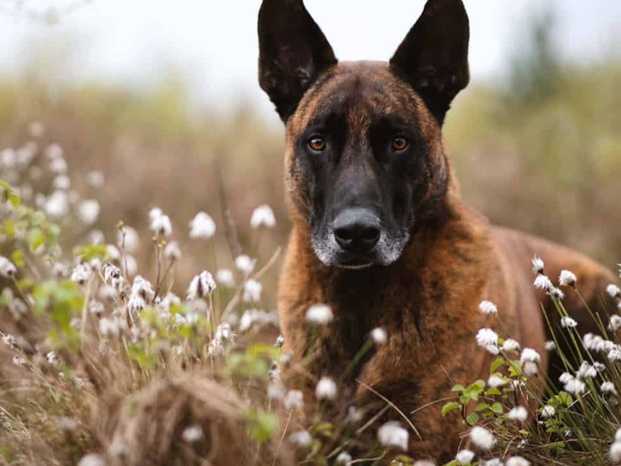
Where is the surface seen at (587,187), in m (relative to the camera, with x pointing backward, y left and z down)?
(-12.17, -4.53, -0.75)

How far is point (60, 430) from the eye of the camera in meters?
2.57

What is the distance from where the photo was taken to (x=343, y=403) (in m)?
2.89

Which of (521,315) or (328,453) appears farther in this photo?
(521,315)

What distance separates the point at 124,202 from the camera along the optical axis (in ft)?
31.3

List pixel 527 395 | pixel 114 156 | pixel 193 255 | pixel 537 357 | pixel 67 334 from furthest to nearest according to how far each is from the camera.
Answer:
pixel 114 156
pixel 193 255
pixel 527 395
pixel 537 357
pixel 67 334

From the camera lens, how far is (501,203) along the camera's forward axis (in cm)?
1152

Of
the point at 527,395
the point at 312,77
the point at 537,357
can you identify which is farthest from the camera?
the point at 312,77

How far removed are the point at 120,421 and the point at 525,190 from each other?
10.5 meters

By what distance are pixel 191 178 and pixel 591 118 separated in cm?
1215

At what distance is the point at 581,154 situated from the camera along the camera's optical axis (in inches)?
535

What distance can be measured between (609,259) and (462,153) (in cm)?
514

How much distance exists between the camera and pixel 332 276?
365cm

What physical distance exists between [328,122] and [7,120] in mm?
9555

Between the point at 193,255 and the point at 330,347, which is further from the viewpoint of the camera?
the point at 193,255

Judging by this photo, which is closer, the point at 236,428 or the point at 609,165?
the point at 236,428

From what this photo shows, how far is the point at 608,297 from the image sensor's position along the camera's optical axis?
4.64 m

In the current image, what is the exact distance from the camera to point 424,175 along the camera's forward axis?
3.61m

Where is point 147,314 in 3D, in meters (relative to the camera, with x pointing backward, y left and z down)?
(-2.31, 0.53, 0.26)

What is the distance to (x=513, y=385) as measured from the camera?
2.76 meters

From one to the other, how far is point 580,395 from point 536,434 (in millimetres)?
295

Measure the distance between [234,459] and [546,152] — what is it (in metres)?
13.5

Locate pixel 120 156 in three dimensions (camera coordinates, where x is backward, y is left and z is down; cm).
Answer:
(-1068, 287, -115)
